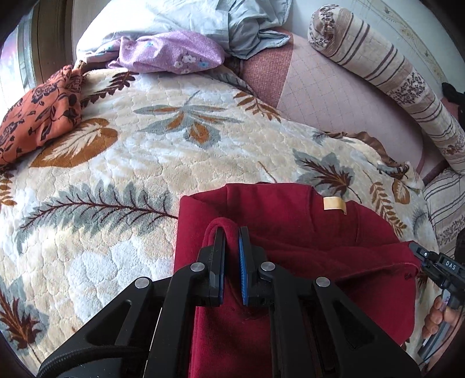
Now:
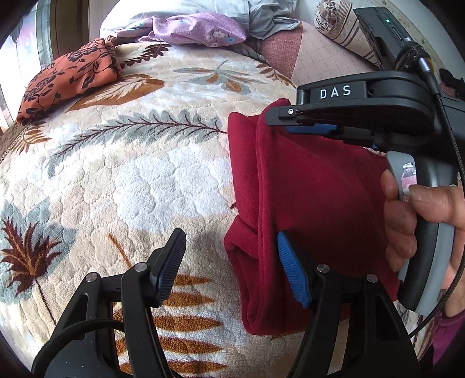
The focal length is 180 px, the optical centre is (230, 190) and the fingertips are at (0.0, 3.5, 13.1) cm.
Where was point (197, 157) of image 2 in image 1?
[139, 256]
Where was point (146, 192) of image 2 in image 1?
[93, 296]
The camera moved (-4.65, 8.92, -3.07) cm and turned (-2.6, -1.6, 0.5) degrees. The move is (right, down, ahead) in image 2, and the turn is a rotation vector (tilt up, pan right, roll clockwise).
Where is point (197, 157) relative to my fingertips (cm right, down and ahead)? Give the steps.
Match in image 1: (139, 256)
Lens distortion: too large to triangulate
Depth ≈ 17.8 cm
Right of the camera = (x - centre x) * depth / focal length = (197 - 230) * 17.8 / 180 = -3.3 cm
Down from the camera = (y - centre y) * depth / focal length = (157 - 190) * 17.8 / 180 = -3.3 cm
Offset = (right, down, depth) - fingertips = (-3.3, -3.3, 17.8) - (0.0, 3.5, 13.1) = (-3.3, -6.8, 4.7) cm
Between the fingers? no
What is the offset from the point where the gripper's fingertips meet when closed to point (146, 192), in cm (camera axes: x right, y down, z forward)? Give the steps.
Match in image 1: (93, 296)
Lens distortion: too large to triangulate
Depth ≈ 14.3 cm
Right of the camera ≈ -7.3 cm
Down from the camera ≈ 0.2 cm
Offset = (right, down, depth) - fingertips = (-7.3, 0.2, 14.3) - (0.0, 3.5, 13.1) = (-7.3, -3.3, 1.2) cm
Between the fingers? no
